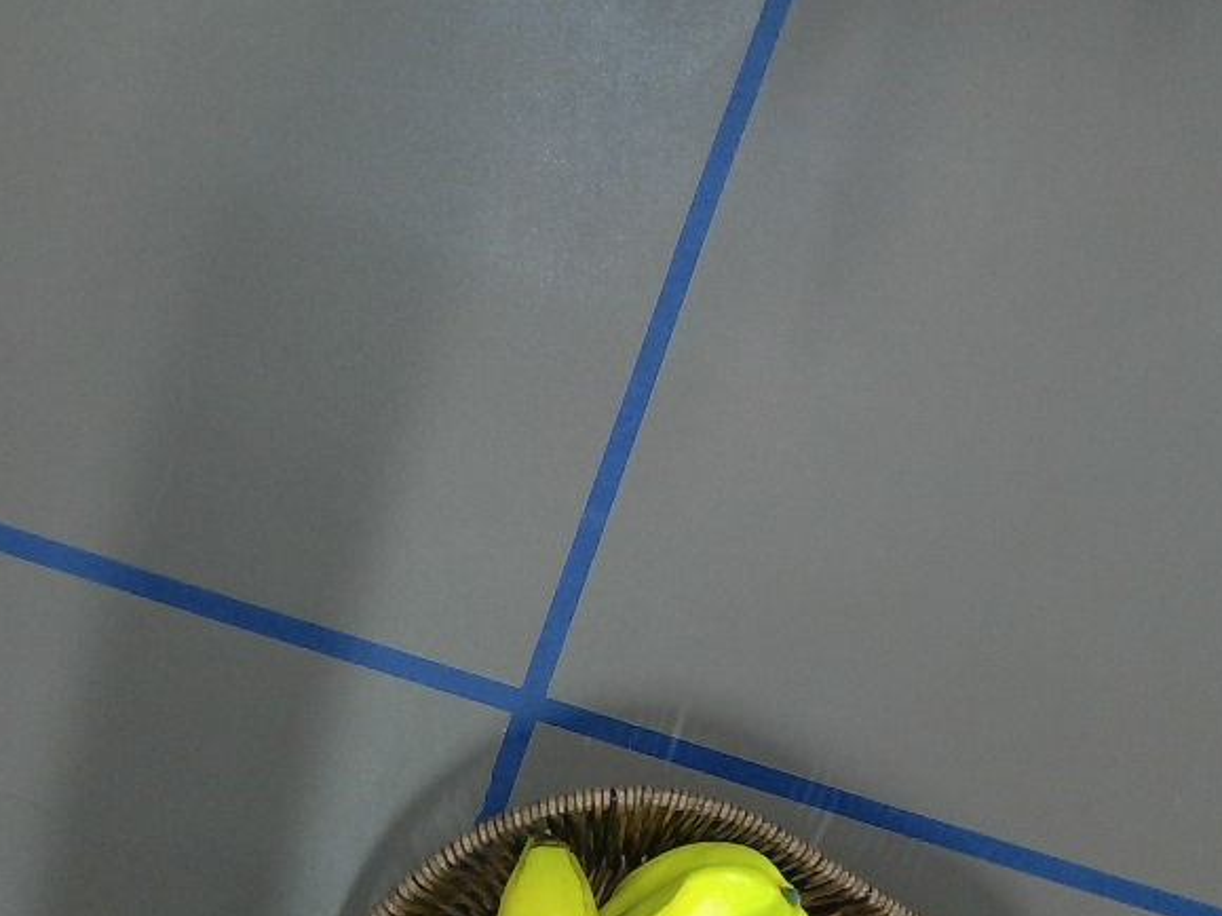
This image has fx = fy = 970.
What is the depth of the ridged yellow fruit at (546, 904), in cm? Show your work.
Actual size ≈ 3.0 cm
Endpoints: (501, 904), (594, 904)
Size in the image = 594 - 501 = 93 px
Depth = focal length * actual size / size in the image = 970 * 3.0 / 93 = 31.3 cm
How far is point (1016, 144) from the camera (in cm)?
40.9
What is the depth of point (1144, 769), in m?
0.417
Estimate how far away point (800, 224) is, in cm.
39.8
